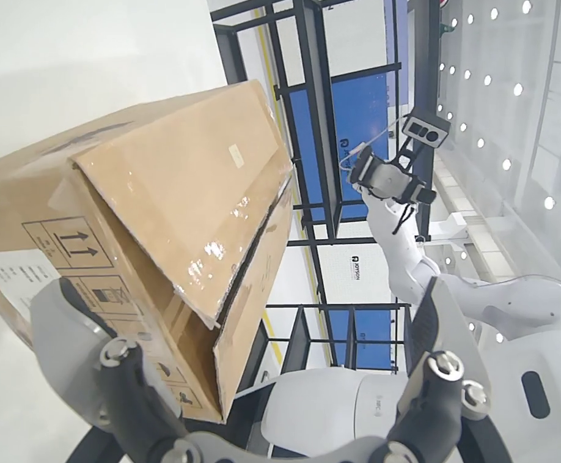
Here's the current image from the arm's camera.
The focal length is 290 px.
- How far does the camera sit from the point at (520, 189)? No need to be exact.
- 541 cm
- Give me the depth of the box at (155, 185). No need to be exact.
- 18 cm
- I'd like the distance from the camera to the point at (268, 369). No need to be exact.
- 226 cm
